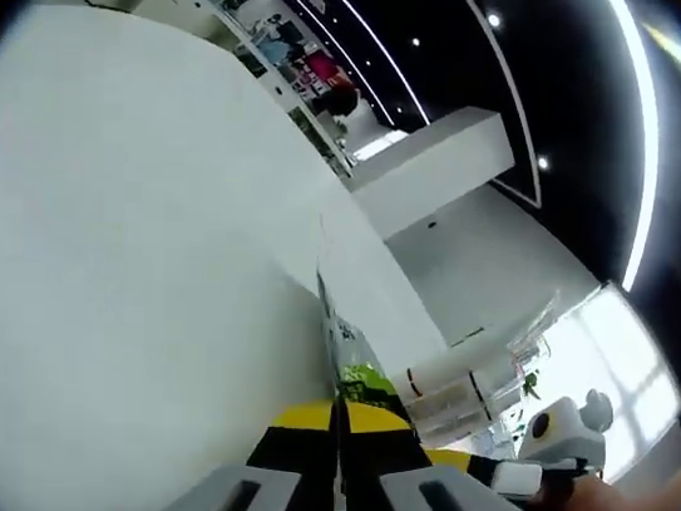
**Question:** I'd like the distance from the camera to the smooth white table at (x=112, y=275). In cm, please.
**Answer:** 6.9cm.

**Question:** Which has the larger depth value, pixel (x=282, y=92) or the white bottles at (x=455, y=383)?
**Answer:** Pixel (x=282, y=92).

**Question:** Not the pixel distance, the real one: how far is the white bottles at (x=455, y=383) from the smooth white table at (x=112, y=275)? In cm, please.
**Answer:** 22.4cm.

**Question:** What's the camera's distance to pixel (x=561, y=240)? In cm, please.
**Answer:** 228.8cm.

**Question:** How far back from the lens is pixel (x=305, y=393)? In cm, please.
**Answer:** 13.2cm.

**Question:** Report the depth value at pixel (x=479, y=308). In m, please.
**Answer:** 2.439m.

